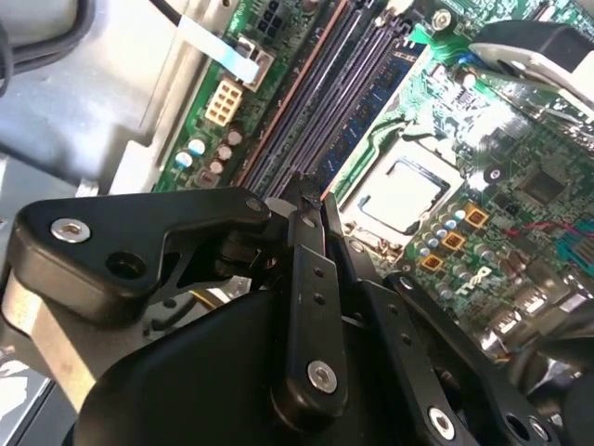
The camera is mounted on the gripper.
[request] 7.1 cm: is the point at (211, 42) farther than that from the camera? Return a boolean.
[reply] True
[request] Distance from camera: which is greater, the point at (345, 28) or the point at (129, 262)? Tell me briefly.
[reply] Probably the point at (345, 28).
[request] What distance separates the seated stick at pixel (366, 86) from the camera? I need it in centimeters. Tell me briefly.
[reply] About 16.7 cm from the camera.
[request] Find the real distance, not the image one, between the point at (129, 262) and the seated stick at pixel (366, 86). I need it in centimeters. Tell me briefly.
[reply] roughly 13.4 cm
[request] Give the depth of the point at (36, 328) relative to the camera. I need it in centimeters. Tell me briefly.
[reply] Somewhere near 6.8 cm.
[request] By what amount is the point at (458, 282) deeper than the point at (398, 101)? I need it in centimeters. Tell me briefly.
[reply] Looks like 6.0 cm.
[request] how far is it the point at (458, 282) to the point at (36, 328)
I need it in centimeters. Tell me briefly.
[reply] Roughly 23.0 cm in a straight line.
